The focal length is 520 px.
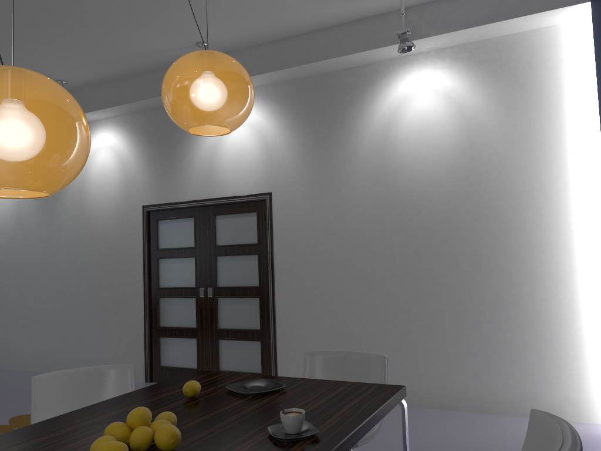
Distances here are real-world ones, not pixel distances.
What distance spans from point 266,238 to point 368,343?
4.91 feet

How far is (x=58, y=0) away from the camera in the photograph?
419 centimetres

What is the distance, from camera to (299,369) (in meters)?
5.17

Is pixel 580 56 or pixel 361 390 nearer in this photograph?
pixel 361 390

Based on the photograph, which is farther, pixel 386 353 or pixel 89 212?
pixel 89 212

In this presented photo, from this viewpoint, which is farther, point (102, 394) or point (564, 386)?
point (564, 386)

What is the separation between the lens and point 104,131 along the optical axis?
6515 millimetres

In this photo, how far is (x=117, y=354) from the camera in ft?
20.5

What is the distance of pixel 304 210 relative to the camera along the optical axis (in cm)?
523

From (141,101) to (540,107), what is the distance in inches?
163

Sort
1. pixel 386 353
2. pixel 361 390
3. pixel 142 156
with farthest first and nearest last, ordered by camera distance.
pixel 142 156
pixel 386 353
pixel 361 390

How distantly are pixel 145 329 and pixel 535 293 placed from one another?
4.19m

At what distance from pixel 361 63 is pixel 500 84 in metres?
1.30

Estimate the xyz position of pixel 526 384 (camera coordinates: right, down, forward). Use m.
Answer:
(1.84, 1.30, 4.26)

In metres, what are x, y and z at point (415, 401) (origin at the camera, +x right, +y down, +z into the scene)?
(1.03, 1.57, 4.65)

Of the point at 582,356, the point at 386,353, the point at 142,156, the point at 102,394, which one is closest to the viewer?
the point at 102,394

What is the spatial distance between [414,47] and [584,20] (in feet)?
4.50

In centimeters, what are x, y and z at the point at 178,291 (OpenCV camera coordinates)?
(-138, 75, 591)

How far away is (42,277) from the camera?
690 cm

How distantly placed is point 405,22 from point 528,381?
10.5 ft

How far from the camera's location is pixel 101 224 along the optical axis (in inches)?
255

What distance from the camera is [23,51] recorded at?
5140 millimetres

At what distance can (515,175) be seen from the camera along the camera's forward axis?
14.3 feet
